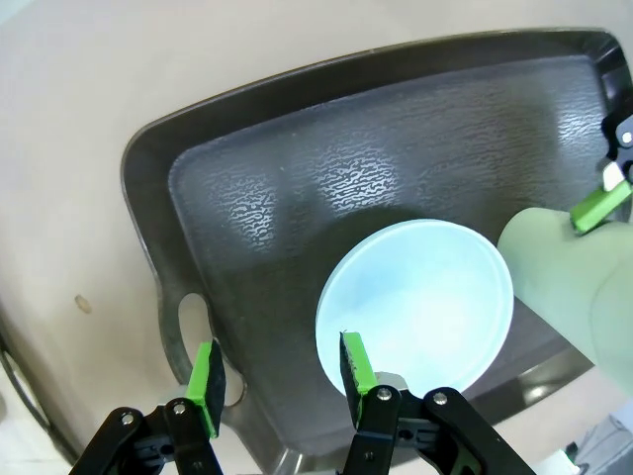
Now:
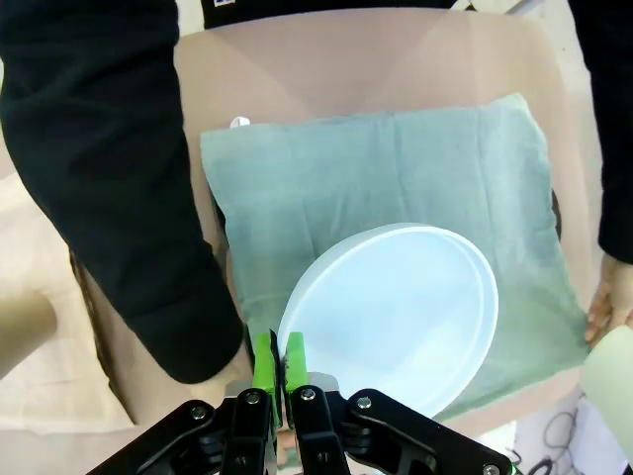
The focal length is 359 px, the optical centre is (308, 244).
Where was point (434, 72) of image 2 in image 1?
out of view
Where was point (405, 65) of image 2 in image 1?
out of view
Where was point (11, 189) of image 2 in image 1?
out of view
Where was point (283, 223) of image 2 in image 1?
[267, 242]
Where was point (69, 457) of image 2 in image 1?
out of view
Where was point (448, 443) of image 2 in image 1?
on the gripper
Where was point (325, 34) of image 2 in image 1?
out of view
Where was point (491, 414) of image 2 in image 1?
[562, 434]
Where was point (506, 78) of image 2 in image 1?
out of view
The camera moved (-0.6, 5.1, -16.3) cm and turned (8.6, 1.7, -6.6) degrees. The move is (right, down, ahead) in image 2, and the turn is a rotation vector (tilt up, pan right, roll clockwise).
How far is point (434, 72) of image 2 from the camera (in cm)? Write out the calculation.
Same point in image 1: out of view, so can't triangulate
Estimated depth ≈ 38.2 cm
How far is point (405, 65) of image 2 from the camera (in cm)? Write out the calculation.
Same point in image 1: out of view, so can't triangulate
Estimated depth ≈ 37.9 cm
